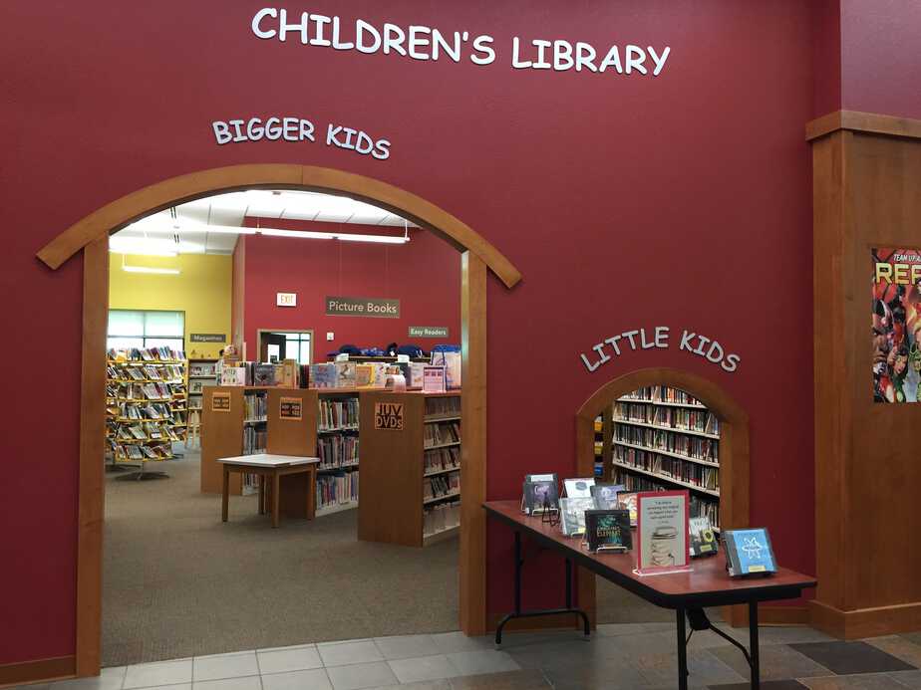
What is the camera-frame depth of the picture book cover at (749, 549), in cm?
354.3
